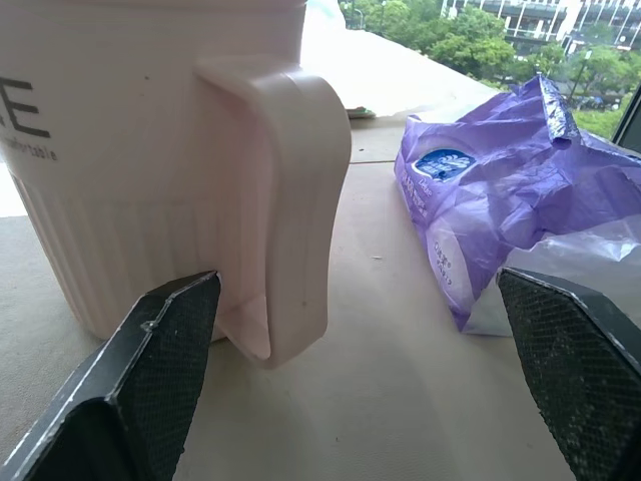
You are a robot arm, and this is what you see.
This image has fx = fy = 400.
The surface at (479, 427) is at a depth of 0.11 m.
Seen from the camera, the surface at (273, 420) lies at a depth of 0.11 m.
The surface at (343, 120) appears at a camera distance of 0.08 m.
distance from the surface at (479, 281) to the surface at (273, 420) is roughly 0.09 m
